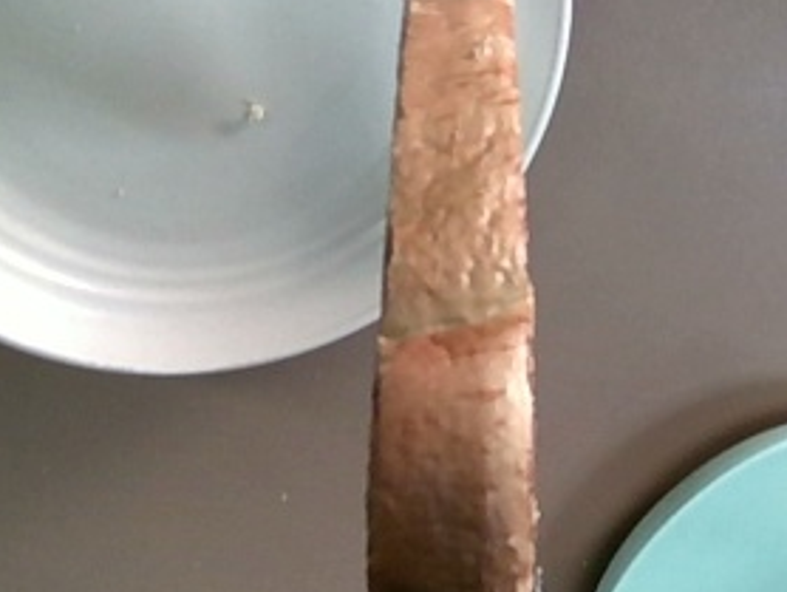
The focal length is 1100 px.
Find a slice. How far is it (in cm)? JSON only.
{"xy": [457, 287], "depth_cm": 13.3}
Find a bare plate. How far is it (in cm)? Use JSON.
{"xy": [38, 1], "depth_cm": 27.9}
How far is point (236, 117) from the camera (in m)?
0.314
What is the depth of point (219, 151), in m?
0.316
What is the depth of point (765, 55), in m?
0.387
